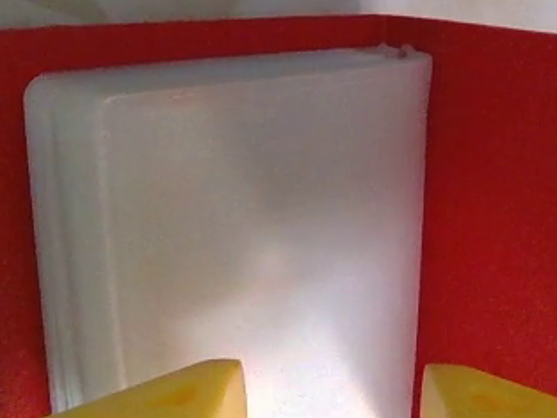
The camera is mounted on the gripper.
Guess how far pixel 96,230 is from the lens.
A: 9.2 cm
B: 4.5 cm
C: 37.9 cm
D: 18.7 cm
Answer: A: 9.2 cm
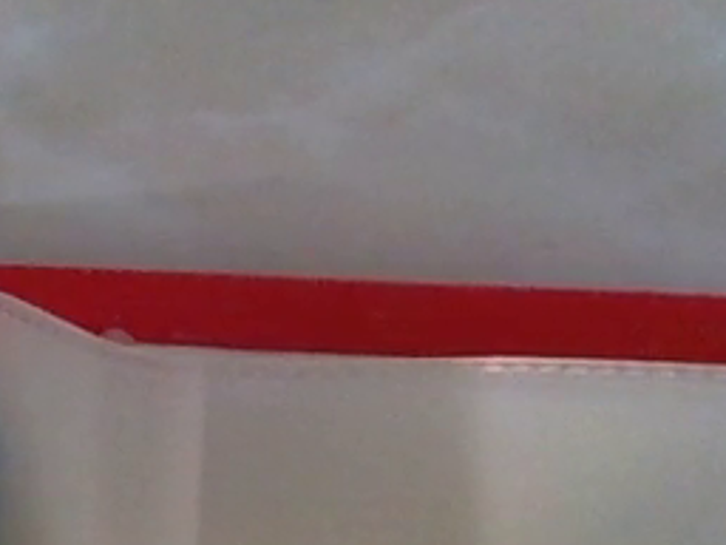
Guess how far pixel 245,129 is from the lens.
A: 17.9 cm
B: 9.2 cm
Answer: B: 9.2 cm
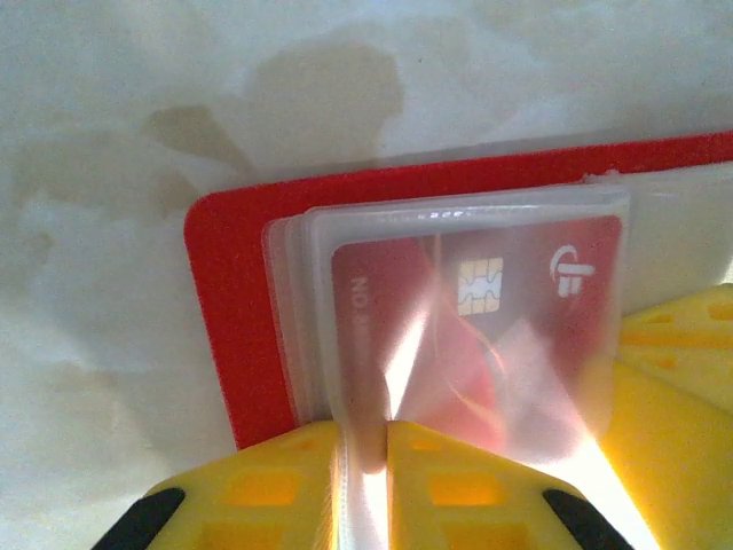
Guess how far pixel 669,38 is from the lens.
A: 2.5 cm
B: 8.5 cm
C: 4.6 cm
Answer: B: 8.5 cm
